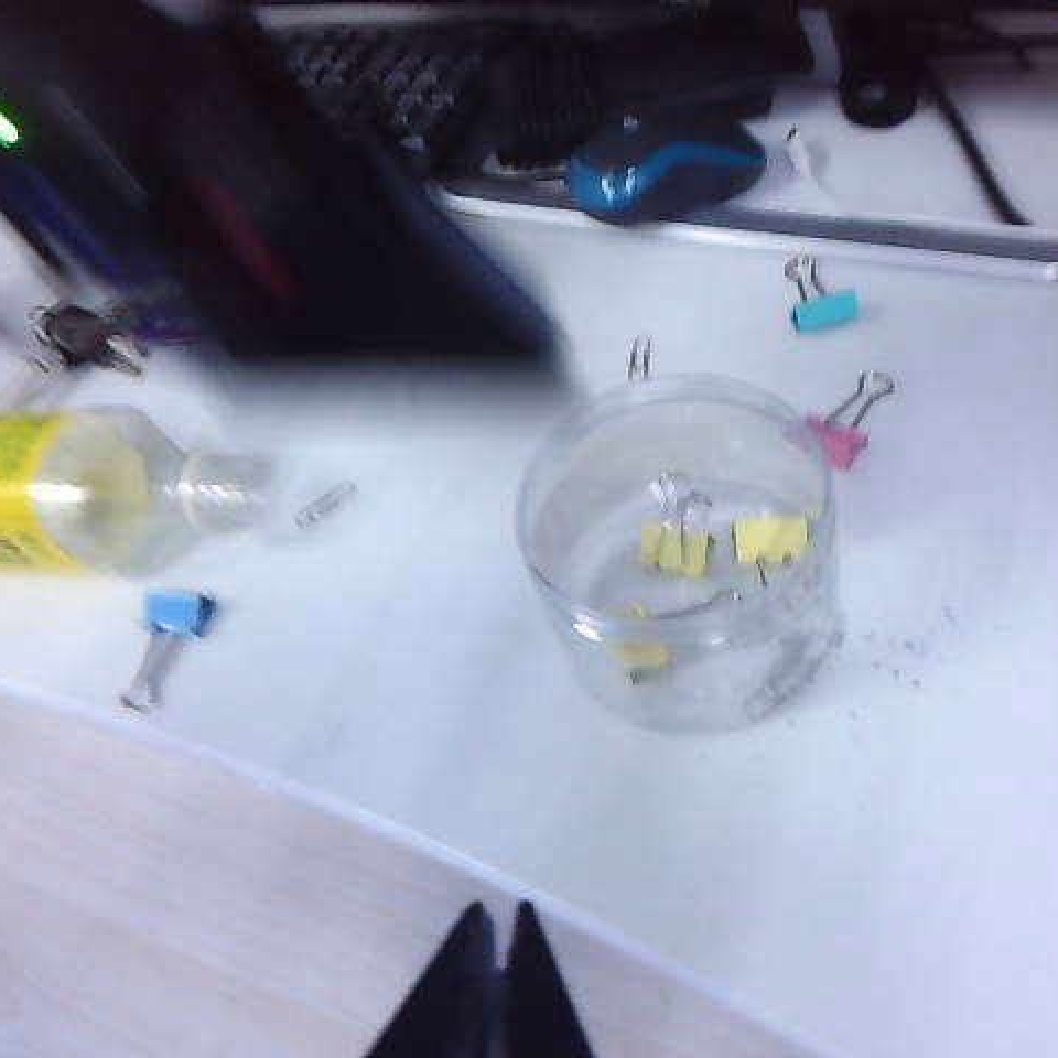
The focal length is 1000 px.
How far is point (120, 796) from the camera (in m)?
0.426
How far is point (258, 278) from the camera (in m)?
0.197
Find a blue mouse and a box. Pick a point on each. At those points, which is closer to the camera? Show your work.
Blue mouse: at (666, 166), depth ≈ 45.4 cm
Box: at (765, 441), depth ≈ 33.9 cm
Comparison: 33.9 < 45.4
Closer to the camera: box
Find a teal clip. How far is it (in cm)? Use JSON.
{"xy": [821, 305], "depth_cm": 41.6}
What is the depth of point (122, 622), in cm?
40.4
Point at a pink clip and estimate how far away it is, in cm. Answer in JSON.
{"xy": [843, 430], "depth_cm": 38.5}
